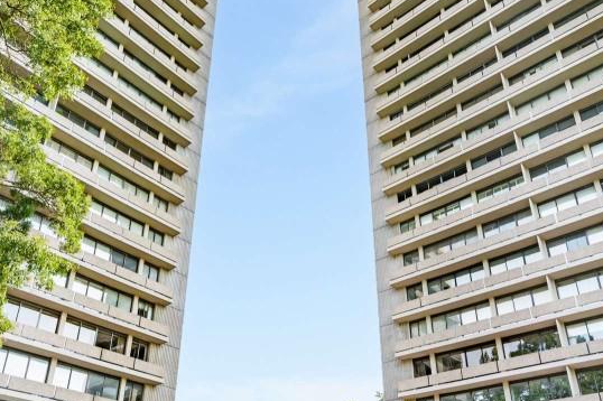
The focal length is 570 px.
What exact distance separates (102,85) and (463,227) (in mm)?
23242

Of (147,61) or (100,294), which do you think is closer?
(100,294)

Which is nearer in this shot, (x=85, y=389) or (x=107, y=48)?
(x=85, y=389)

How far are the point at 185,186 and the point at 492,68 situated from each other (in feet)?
68.7

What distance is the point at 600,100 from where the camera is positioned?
1264 inches

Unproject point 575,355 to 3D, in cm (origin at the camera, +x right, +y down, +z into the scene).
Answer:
(1268, 726, 2664)

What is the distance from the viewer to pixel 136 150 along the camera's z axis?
35423 mm

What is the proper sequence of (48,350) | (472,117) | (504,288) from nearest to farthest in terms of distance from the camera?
(48,350) → (504,288) → (472,117)

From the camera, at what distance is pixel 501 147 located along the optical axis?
35.5 metres

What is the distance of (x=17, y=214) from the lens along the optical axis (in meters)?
13.8

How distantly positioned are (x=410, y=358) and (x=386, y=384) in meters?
2.23

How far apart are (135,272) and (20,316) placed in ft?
22.9

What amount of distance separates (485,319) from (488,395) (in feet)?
13.0

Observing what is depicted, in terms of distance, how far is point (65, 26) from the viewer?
493 inches

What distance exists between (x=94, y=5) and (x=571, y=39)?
29.9 m

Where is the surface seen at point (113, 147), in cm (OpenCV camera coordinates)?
(-1126, -312, 3382)

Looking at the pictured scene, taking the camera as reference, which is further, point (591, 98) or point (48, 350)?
point (591, 98)

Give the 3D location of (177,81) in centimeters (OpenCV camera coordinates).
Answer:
(-871, -825, 3997)

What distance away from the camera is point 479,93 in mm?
38348

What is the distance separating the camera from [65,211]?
13.9 m

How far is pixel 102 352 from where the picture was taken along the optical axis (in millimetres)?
27925

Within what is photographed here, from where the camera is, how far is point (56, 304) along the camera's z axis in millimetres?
26858

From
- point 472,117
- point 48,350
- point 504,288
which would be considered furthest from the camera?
point 472,117
